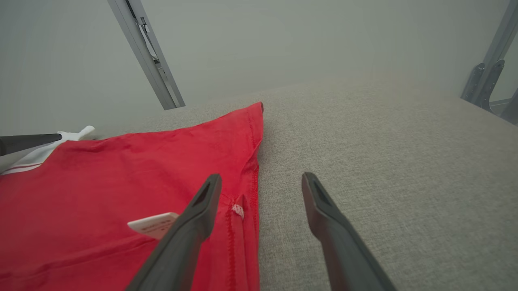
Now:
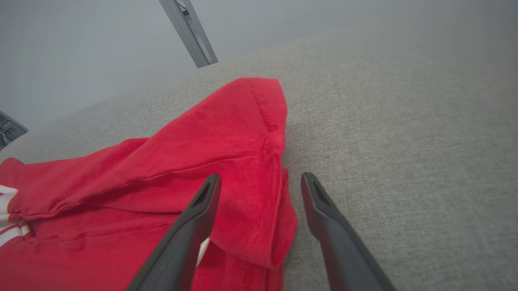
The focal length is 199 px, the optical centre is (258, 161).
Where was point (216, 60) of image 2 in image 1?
[183, 104]
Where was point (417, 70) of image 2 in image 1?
[348, 114]
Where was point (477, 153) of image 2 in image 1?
[392, 167]
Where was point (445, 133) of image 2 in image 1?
[369, 155]
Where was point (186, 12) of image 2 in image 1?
[157, 61]
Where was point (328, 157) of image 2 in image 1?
[289, 175]
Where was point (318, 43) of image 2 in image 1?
[275, 94]
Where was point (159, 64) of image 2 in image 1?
[125, 105]
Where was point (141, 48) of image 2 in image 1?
[107, 89]
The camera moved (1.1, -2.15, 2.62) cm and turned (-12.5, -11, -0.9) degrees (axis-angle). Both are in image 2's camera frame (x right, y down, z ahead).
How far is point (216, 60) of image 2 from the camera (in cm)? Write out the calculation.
In image 1: (183, 104)
Lens distortion: small
Corrected for the turn = (183, 104) rotated by (12.5, 11, 0.9) degrees = (221, 57)
Shift in x = 221 − 216 = 5 px, too small to triangulate
Depth by eye ≈ 60.9 cm
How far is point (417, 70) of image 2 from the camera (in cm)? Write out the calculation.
In image 1: (348, 114)
Lens distortion: too large to triangulate
Depth by eye ≈ 17.1 cm
